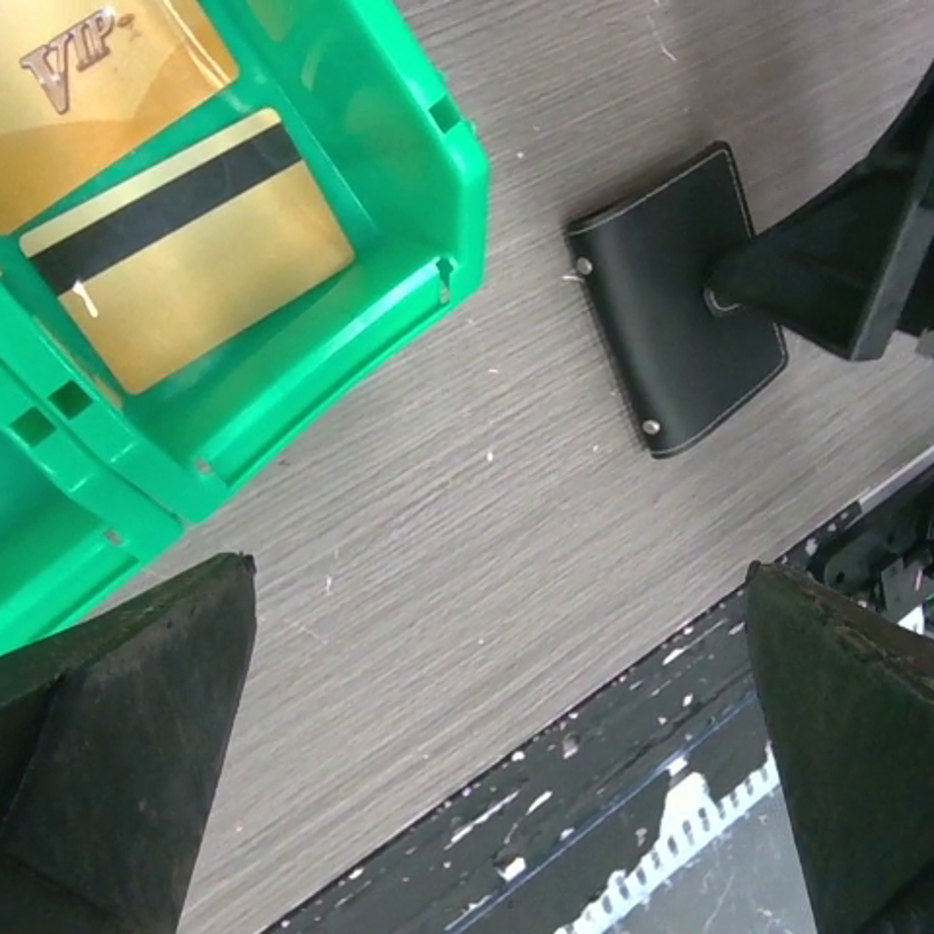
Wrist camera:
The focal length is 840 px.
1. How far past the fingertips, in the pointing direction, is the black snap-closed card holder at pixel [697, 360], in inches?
approx. 7.1 in
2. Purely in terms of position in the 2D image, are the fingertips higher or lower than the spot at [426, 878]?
higher
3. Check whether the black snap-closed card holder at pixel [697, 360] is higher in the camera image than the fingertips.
yes
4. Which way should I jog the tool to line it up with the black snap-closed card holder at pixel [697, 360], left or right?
right
